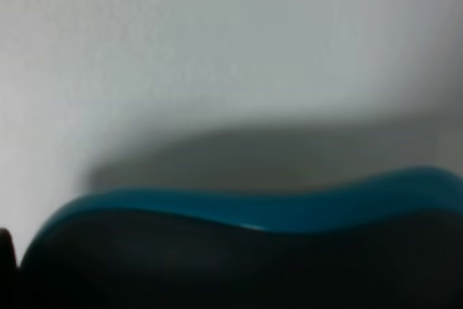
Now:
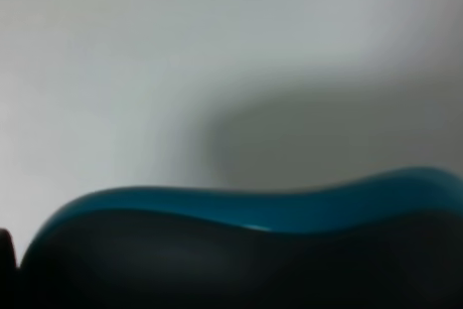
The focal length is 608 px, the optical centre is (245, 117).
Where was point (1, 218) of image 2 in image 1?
hidden
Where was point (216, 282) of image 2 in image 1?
moved
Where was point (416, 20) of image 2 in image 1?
out of view
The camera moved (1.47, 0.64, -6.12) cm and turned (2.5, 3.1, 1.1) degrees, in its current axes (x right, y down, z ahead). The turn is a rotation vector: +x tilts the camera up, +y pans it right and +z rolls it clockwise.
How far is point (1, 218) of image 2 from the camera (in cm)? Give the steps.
In image 1: hidden, so can't triangulate
Depth ≈ 22.4 cm
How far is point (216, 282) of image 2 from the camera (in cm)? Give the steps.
In image 1: it moved, so can't triangulate
Depth ≈ 10.5 cm
